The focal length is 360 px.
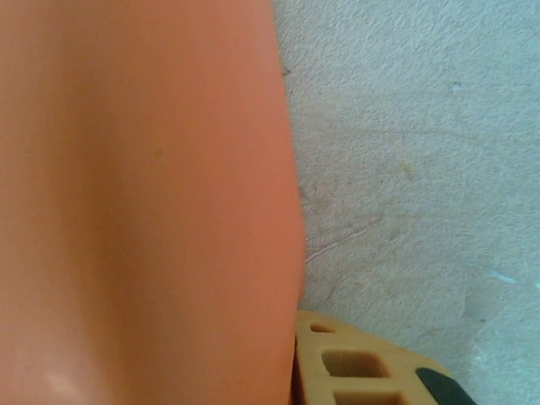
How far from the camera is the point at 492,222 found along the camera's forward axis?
0.260 ft

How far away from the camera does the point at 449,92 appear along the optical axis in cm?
7.8

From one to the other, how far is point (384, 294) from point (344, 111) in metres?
0.04

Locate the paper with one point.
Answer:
(131, 200)

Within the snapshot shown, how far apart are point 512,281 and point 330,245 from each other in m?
0.04

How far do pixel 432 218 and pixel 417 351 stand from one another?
0.109 ft

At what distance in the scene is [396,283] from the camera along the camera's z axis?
3.40 inches

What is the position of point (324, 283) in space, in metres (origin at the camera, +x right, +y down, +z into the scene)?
(0.014, 0.020, 0.091)

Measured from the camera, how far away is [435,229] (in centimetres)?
8.2

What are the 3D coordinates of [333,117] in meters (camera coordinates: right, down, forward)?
(0.015, -0.020, 0.085)

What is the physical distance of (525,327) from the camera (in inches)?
3.16

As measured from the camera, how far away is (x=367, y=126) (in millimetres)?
83

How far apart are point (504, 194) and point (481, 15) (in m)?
0.04

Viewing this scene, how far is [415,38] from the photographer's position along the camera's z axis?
7.8cm

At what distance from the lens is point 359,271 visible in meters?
0.09
